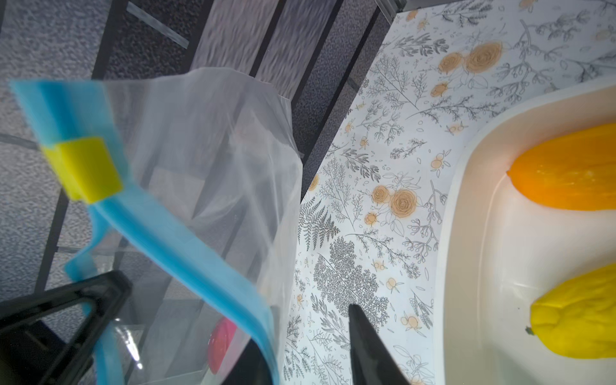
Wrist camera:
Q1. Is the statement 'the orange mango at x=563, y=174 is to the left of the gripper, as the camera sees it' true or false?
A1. false

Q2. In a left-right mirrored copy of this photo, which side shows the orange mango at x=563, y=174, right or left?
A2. left

